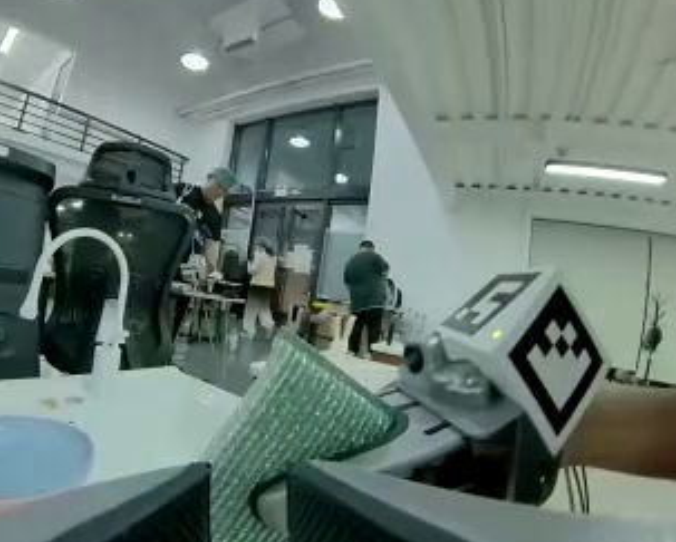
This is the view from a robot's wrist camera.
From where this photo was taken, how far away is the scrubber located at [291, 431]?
0.153 meters.
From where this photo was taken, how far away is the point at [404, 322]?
5.097 meters.
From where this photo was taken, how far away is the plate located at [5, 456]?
0.299 meters.
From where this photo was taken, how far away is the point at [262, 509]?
0.132 meters.
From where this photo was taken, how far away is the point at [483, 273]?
4.879 meters.
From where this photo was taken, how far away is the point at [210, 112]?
6.864 meters.
